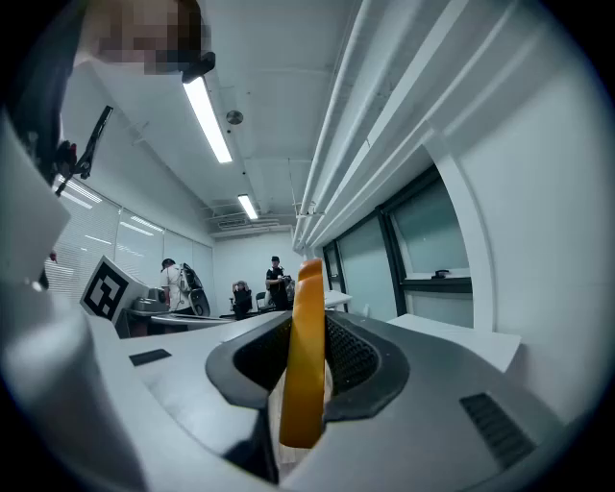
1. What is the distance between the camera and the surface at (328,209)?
205 centimeters.
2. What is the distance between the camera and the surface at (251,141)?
196 centimeters.
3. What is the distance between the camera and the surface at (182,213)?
277 centimeters.
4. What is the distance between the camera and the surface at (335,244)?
303 centimeters.
